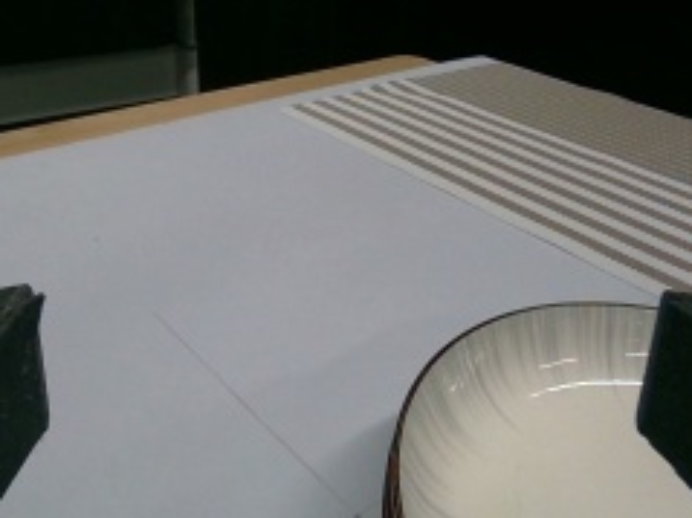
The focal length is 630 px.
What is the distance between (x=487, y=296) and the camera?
1.054 ft

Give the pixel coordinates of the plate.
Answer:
(537, 510)

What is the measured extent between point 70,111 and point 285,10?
68.9 cm

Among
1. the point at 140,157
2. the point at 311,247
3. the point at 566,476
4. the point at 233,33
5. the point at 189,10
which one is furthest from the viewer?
the point at 233,33

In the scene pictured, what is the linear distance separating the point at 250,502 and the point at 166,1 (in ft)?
5.882

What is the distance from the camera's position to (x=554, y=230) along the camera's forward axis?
0.385 meters

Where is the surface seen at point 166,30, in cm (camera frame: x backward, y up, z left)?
(-176.2, 65.3, 51.4)

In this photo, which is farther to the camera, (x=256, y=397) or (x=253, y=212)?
(x=253, y=212)

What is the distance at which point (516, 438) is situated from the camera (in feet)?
0.711

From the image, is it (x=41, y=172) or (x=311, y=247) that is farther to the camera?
(x=41, y=172)

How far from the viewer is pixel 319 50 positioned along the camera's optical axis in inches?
72.35

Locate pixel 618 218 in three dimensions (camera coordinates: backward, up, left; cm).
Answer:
(-40.4, 2.4, -16.5)

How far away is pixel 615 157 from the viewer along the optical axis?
48.8 centimetres

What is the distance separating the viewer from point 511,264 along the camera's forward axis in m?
0.348

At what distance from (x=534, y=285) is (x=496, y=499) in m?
0.156

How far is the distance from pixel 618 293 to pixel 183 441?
0.759 feet

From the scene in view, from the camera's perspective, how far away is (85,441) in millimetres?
216

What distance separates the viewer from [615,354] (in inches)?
9.42
